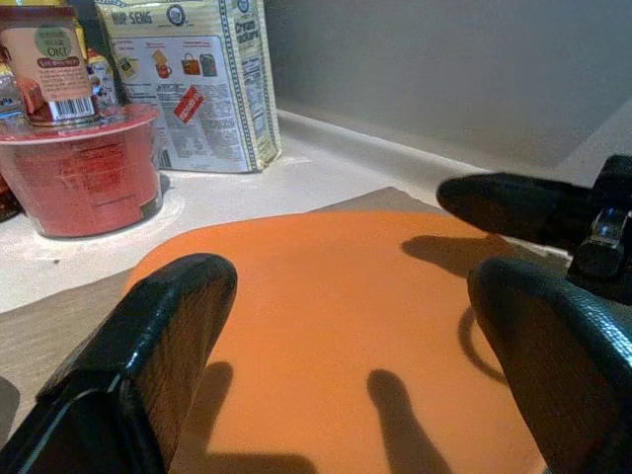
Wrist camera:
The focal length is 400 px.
more distant of the point at 534,243 / the point at 76,239	The point at 76,239
the point at 444,40 z-depth	0.317 m
the point at 333,163 distance from lens	0.449 m
farther object (the point at 513,343 | the point at 485,179)	The point at 485,179
lens-to-point at 365,179 distance	0.402 m
